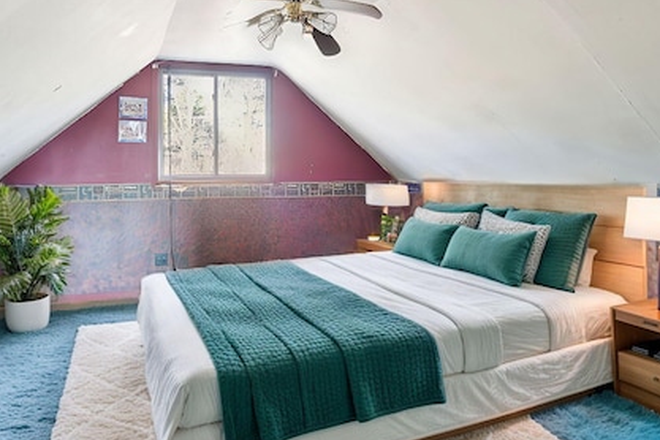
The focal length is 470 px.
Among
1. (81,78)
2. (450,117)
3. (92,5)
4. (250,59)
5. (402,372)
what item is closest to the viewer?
(92,5)

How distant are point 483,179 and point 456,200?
1.18ft

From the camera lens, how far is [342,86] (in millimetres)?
4111

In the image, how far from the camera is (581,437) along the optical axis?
2481 mm

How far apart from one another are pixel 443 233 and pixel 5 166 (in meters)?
3.65

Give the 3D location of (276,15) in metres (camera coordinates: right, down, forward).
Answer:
(-0.29, -1.11, 2.41)

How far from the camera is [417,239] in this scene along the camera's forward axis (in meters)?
3.88

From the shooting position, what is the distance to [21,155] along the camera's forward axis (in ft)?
12.1

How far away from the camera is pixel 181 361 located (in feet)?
6.16

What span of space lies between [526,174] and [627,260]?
35.2 inches

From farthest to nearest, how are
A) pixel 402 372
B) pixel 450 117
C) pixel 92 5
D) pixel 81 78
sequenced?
pixel 450 117, pixel 81 78, pixel 402 372, pixel 92 5

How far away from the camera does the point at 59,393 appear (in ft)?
8.50

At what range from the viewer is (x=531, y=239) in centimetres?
320

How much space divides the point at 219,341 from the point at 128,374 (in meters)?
1.17

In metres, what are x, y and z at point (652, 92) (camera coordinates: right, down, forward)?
(1.54, -0.63, 2.46)

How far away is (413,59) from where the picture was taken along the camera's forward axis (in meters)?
3.17

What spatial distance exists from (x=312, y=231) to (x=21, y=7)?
3855 millimetres

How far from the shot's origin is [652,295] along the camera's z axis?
10.4 ft

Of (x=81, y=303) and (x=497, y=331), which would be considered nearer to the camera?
(x=497, y=331)

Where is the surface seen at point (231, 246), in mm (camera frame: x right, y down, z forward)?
(-1012, 256, 4695)

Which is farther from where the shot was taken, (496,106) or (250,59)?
(250,59)

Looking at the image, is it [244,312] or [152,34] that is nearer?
[244,312]

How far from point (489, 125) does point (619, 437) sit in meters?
1.93
